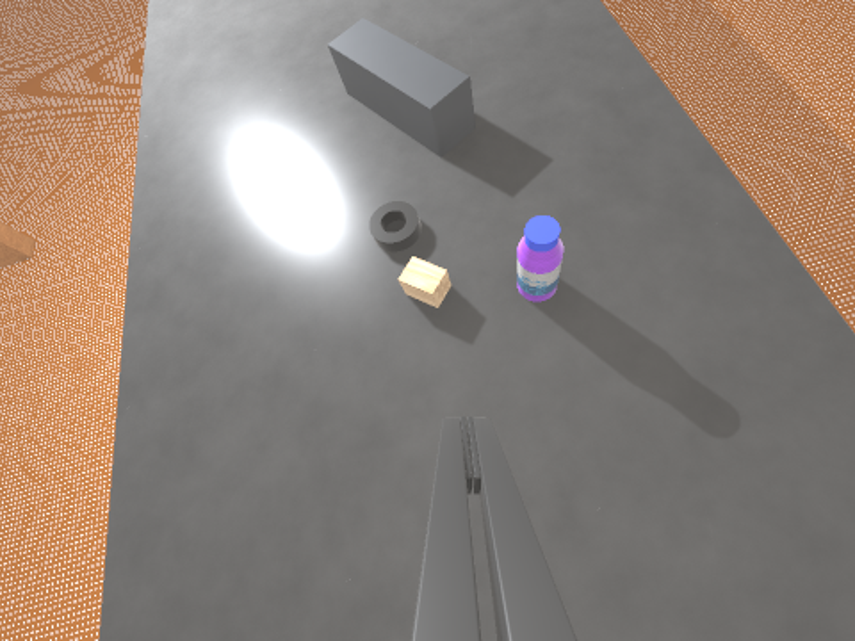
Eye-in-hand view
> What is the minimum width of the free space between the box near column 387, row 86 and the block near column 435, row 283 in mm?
172 millimetres
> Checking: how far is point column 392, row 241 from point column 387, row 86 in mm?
203 millimetres
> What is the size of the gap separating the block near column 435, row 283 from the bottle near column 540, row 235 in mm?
73 millimetres
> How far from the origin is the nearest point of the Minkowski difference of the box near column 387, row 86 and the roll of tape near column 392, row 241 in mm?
92 millimetres
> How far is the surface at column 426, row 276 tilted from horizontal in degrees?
0°
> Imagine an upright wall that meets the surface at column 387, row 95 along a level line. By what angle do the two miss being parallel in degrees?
1°
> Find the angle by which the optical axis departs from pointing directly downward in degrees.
26°
